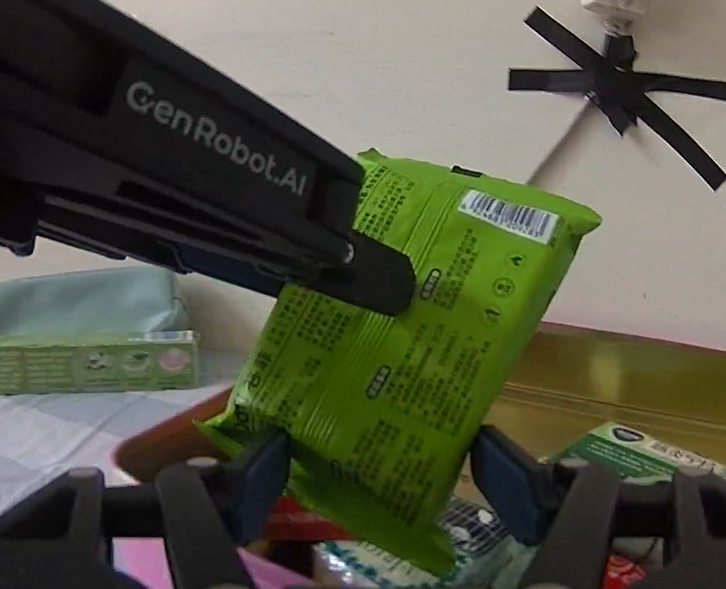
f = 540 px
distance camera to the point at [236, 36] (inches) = 17.0
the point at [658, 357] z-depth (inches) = 13.6
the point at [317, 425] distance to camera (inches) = 5.4
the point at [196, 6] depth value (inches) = 17.0
